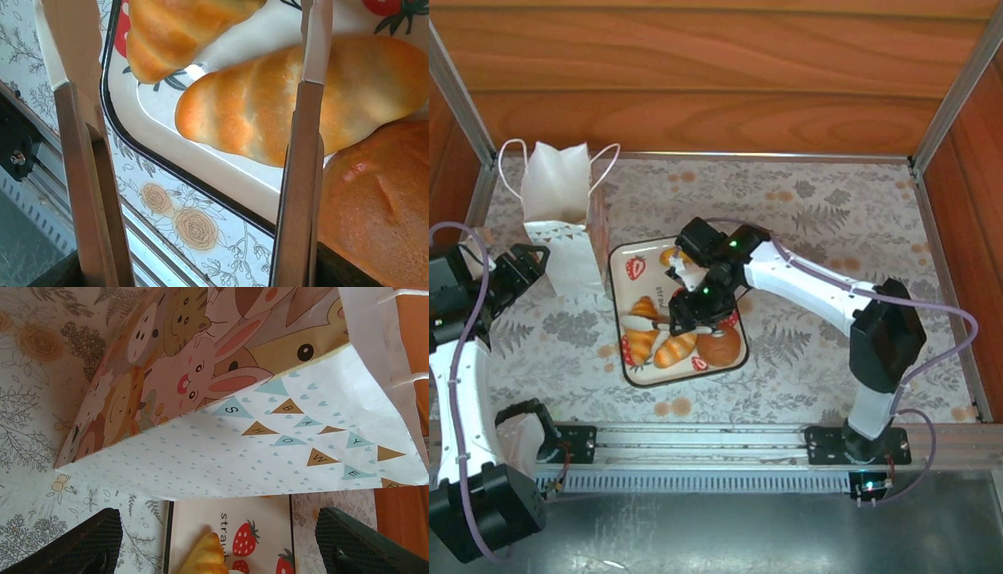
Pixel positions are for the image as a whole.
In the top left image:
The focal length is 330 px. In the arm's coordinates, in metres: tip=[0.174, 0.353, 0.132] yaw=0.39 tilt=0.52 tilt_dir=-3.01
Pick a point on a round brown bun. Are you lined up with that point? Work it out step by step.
Round brown bun: pixel (394, 213)
Going straight down, the gripper lands at: (200, 259)
Offset right in the picture ≈ 0.053 m
Offset up in the picture ≈ -0.009 m, after correcting for the viewing angle (in raw pixels, the point is above the landing spot)
Picture right, in the arm's axes = (cos(yaw), sin(yaw)) = (cos(0.39), sin(0.39)) = (0.925, 0.380)
Picture up, in the arm's axes = (-sin(yaw), cos(yaw)) = (-0.380, 0.925)
Move = offset right × picture right + offset up × picture up = 0.053 × (0.925, 0.380) + (-0.009) × (-0.380, 0.925) = (0.052, 0.012) m
Goal = tip + move = (0.174, 0.353) + (0.052, 0.012) = (0.226, 0.365) m
Distance to move = √(0.052² + 0.012²) = 0.053 m
Lined up (within 0.02 m)? 0.053 ≥ 0.02, so no
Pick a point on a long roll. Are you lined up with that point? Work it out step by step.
Long roll: pixel (252, 104)
Going straight down, the gripper lands at: (200, 259)
Offset right in the picture ≈ -0.014 m, after correcting for the viewing angle (in raw pixels, the point is right of the landing spot)
Offset up in the picture ≈ 0.029 m
Picture right, in the arm's axes = (cos(yaw), sin(yaw)) = (cos(0.39), sin(0.39)) = (0.925, 0.380)
Picture up, in the arm's axes = (-sin(yaw), cos(yaw)) = (-0.380, 0.925)
Move = offset right × picture right + offset up × picture up = -0.014 × (0.925, 0.380) + 0.029 × (-0.380, 0.925) = (-0.024, 0.022) m
Goal = tip + move = (0.174, 0.353) + (-0.024, 0.022) = (0.150, 0.375) m
Distance to move = √((-0.024)² + 0.022²) = 0.033 m
Lined up (within 0.02 m)? 0.033 ≥ 0.02, so no
